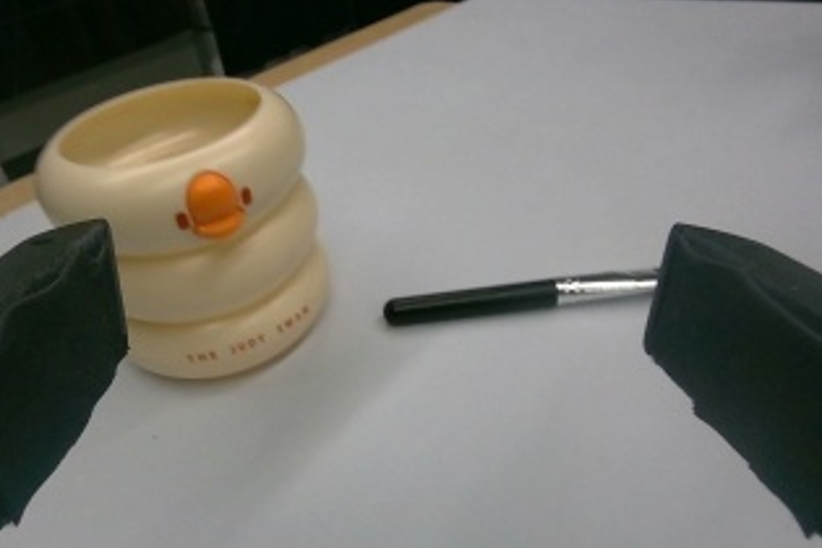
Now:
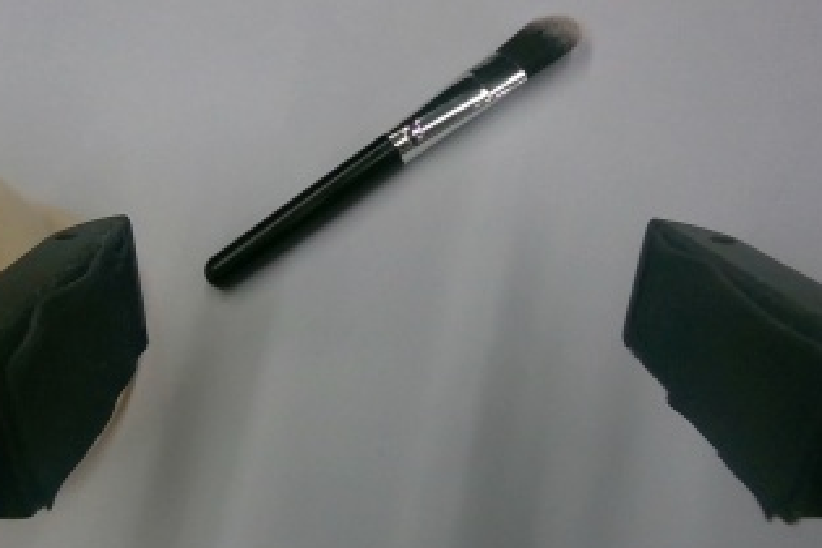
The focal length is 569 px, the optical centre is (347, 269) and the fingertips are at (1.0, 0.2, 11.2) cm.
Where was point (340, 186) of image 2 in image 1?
[507, 297]
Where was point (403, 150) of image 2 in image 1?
[561, 293]
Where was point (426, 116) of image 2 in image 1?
[586, 281]
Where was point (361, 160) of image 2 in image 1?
[529, 288]
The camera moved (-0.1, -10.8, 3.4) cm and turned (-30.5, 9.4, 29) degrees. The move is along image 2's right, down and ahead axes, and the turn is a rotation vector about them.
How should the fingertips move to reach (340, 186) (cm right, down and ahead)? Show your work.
Same point in image 1: (507, 297)
Lens distortion: small
Corrected for the turn = (507, 297) rotated by (30.5, -9.4, -29) degrees = (338, -84)
Shift in y = -84 - 186 = -270 px
Pixels from centre = -84 - 269 = -353 px
Depth = (focal length * move down - pixels from centre * move ahead) / shift = (569 * (-10.8) - (-353) * 3.4) / (-270) = (-6145.2 - (-1200.2)) / (-270) = -4945 / (-270) = 18.3 cm
Right of the camera = (x - centre x) * depth / focal length = (340 - 347) * 18.3 / 569 = -0.2 cm
Down from the camera = (y - centre y) * depth / focal length = (186 - 269) * 18.3 / 569 = -2.7 cm
Offset = (right, down, depth) - fingertips = (-0.2, -2.7, 18.3) - (1.0, 0.2, 11.2) = (-1.2, -2.9, 7.1) cm
Between the fingers? no
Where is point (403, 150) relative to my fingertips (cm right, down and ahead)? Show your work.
Same point in image 1: (561, 293)
Lens distortion: small
Corrected for the turn = (561, 293) rotated by (30.5, -9.4, -29) degrees = (389, -119)
Shift in y = -119 - 150 = -269 px
Pixels from centre = -119 - 269 = -388 px
Depth = (focal length * move down - pixels from centre * move ahead) / shift = (569 * (-10.8) - (-388) * 3.4) / (-269) = (-6145.2 - (-1319.2)) / (-269) = -4826 / (-269) = 17.9 cm
Right of the camera = (x - centre x) * depth / focal length = (403 - 347) * 17.9 / 569 = 1.8 cm
Down from the camera = (y - centre y) * depth / focal length = (150 - 269) * 17.9 / 569 = -3.7 cm
Offset = (right, down, depth) - fingertips = (1.8, -3.7, 17.9) - (1.0, 0.2, 11.2) = (0.8, -3.9, 6.7) cm
Between the fingers? no
